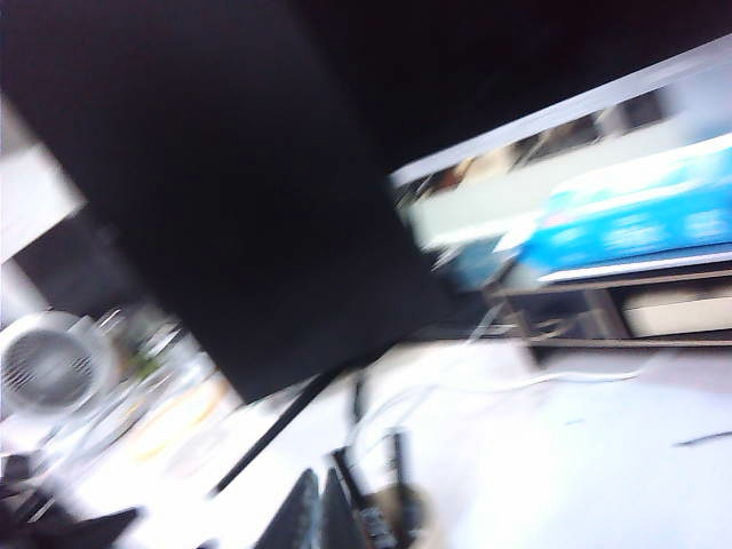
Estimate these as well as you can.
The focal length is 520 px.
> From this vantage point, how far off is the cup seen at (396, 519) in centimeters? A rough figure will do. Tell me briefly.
Looks like 37 centimetres.
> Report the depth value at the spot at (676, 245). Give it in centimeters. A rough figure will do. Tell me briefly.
I'd estimate 42 centimetres.
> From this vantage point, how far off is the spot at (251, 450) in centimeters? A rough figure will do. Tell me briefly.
Approximately 74 centimetres.
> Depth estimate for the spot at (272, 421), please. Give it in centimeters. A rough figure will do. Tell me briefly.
Approximately 79 centimetres.
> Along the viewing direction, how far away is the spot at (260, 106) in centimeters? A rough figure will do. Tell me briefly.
Depth: 60 centimetres.
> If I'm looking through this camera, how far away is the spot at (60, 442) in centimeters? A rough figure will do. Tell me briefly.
I'd say 113 centimetres.
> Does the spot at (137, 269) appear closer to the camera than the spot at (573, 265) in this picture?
no
